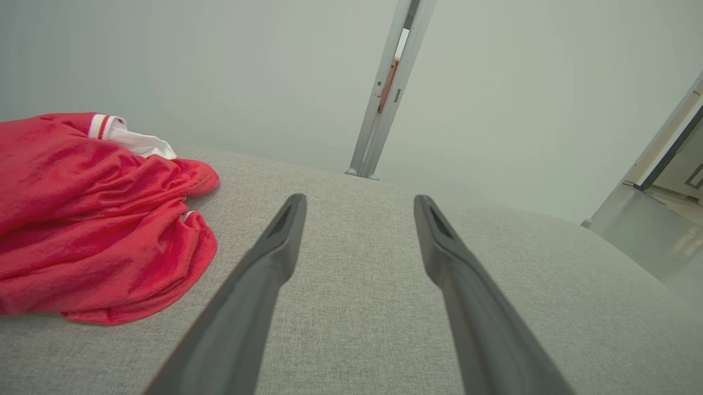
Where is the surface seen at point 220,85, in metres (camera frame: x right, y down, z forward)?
(-0.327, -0.260, 0.664)

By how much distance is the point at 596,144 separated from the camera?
34.76 inches

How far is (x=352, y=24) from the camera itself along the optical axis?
2.077 ft

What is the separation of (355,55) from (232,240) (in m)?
0.569

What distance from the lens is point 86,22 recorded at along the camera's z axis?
55.7 cm

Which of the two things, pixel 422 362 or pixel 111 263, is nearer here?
pixel 111 263

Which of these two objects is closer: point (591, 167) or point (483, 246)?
point (483, 246)

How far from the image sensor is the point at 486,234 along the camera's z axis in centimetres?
42.3

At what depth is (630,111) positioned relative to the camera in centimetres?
83.3

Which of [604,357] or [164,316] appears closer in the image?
[164,316]

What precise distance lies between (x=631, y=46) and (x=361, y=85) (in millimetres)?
792

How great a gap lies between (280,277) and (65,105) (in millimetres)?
918

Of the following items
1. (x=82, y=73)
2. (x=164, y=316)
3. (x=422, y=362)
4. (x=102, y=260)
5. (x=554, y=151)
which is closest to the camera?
(x=102, y=260)

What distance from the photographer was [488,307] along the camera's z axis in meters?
0.063

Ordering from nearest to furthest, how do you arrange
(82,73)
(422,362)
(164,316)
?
(164,316)
(422,362)
(82,73)

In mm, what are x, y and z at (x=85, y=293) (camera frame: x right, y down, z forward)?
(-180, 71, 173)

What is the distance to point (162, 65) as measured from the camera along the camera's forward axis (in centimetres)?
62.3

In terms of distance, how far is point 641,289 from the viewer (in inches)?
16.75

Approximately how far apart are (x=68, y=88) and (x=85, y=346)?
766mm

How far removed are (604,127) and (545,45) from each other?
395 mm

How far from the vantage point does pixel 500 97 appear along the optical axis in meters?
0.759

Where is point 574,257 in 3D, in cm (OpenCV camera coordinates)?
(38.2, 11.7, 45.0)

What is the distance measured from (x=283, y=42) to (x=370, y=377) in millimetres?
680
